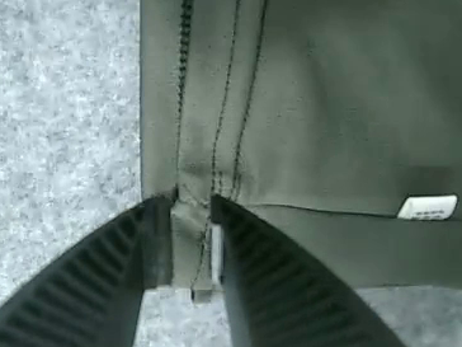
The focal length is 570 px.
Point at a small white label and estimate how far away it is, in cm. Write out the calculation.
Location: (429, 206)
Edges: (402, 207), (455, 207)
Size in pixels = 455 - 402 = 53 px
Physical size ≈ 1.7 cm
Distance from the camera = focal length × physical size / size in pixels = 570 × 1.7 / 53 = 18.3 cm
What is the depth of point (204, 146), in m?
0.17
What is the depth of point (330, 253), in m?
0.19
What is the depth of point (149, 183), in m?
0.18
